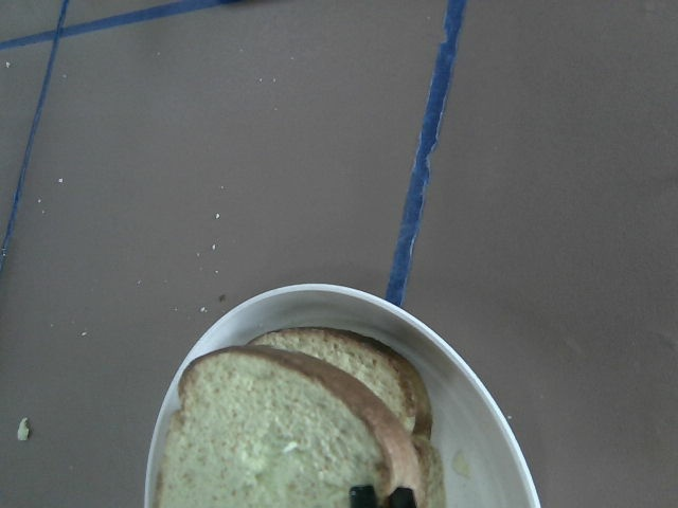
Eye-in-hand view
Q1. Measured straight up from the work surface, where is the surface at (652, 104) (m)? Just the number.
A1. 0.000

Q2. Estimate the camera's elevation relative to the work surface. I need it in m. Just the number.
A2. 0.209

